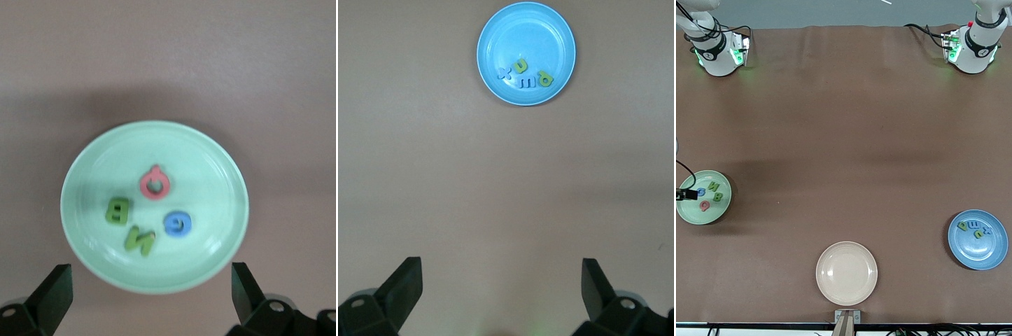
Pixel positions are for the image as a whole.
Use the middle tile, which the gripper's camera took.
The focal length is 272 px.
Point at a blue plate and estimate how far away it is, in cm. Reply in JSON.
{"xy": [527, 32], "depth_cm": 55.4}
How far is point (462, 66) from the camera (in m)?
0.578
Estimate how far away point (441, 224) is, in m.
0.644
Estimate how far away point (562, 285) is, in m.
0.656
